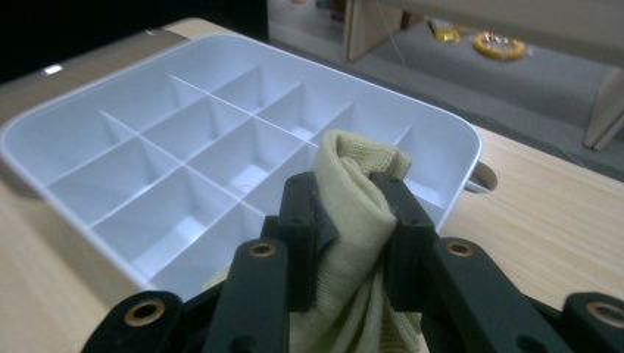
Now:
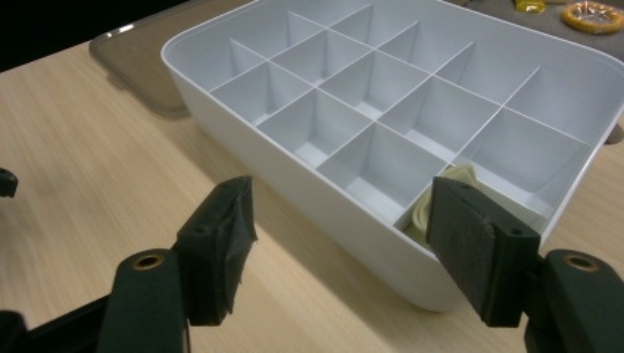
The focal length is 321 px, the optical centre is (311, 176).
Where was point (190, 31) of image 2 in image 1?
[44, 109]
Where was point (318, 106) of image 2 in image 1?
[191, 182]
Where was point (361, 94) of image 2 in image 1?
[249, 158]
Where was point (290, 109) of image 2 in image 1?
[154, 191]
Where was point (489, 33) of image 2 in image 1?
[363, 94]
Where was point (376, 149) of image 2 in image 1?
[249, 226]
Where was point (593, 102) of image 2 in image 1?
[456, 160]
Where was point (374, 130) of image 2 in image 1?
[241, 209]
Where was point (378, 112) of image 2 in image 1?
[268, 175]
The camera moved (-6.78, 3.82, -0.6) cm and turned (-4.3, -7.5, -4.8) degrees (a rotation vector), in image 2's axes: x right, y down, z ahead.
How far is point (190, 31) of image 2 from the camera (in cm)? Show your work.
Match in image 1: (44, 109)
Lens distortion: small
With the camera's turn undone = (44, 109) rotated by (4.3, 7.5, 4.8) degrees = (111, 72)
Disparity in x = 111 − 190 = -79 px
Pixels from centre = 111 − 311 = -200 px
Depth = (focal length × move right − pixels from centre × move ahead) / disparity = (321 × (-6.78) − (-200) × (-0.6)) / (-79) = (-2176.38 − 120) / (-79) = -2296.38 / (-79) = 29.1 cm
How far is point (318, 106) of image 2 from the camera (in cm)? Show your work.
Match in image 1: (191, 182)
Lens distortion: small
With the camera's turn undone = (191, 182) rotated by (4.3, 7.5, 4.8) degrees = (238, 150)
Disparity in x = 238 − 318 = -80 px
Pixels from centre = 238 − 311 = -73 px
Depth = (focal length × move right − pixels from centre × move ahead) / disparity = (321 × (-6.78) − (-73) × (-0.6)) / (-80) = (-2176.38 − 43.8) / (-80) = -2220.18 / (-80) = 27.8 cm
